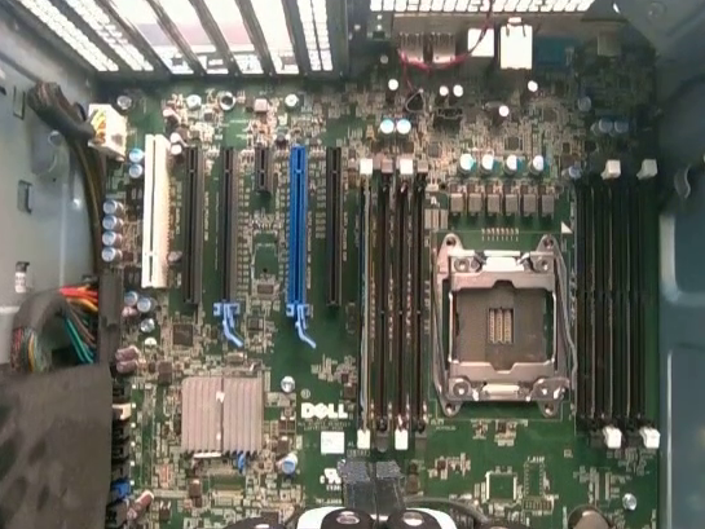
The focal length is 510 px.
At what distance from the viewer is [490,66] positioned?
0.943 ft

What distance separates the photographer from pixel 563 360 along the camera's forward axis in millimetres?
291

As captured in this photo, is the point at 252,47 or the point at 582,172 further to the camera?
the point at 582,172

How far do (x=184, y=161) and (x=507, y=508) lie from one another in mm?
273

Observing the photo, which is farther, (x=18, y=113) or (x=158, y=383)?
(x=158, y=383)

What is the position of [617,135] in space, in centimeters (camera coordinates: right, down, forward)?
(15.4, -7.5, 29.8)

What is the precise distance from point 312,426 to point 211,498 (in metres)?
0.072

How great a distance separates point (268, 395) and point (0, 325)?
138 mm

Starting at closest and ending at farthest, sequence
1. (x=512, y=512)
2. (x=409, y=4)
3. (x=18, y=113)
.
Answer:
1. (x=18, y=113)
2. (x=409, y=4)
3. (x=512, y=512)

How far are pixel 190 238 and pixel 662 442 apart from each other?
0.960ft

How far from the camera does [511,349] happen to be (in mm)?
291

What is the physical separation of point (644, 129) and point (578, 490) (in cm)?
21.4

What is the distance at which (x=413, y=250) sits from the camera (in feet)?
0.970

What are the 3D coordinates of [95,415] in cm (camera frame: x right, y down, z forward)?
(-13.0, 7.6, 25.1)

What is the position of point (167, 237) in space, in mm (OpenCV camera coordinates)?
(-108, -16, 296)

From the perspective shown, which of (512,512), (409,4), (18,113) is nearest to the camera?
(18,113)

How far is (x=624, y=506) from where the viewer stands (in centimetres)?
28.7

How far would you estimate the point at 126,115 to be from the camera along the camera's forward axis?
305mm

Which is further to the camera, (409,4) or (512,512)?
(512,512)

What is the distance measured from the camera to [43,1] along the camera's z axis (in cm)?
22.5

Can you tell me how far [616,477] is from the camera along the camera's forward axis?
0.288m

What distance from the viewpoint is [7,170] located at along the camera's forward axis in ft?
0.752

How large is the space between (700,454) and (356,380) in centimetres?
18.2
